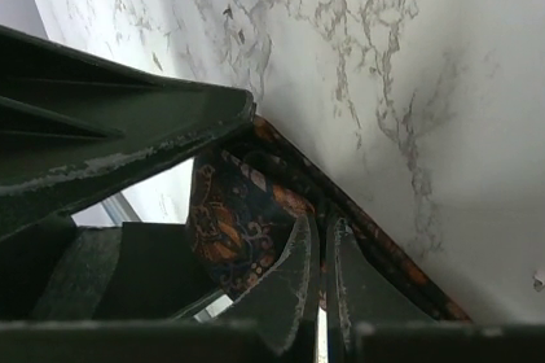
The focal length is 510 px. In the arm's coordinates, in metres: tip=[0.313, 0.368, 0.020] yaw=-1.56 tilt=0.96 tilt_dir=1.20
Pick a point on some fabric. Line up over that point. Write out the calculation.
Fabric: at (253, 182)
Going straight down, the gripper lands at: (349, 219)
Error right in the picture ≈ -0.020 m
Error up in the picture ≈ 0.011 m
Picture right, in the arm's axes = (cos(yaw), sin(yaw)) = (cos(-1.56), sin(-1.56)) = (0.011, -1.000)
Picture up, in the arm's axes = (-sin(yaw), cos(yaw)) = (1.000, 0.011)
Move = error right × picture right + error up × picture up = -0.020 × (0.011, -1.000) + 0.011 × (1.000, 0.011) = (0.011, 0.020) m
Target = tip + move = (0.313, 0.368) + (0.011, 0.020) = (0.324, 0.388) m
Distance to move = √(0.011² + 0.020²) = 0.023 m
Lined up before the move (within 0.02 m)? 0.023 ≥ 0.02, so no
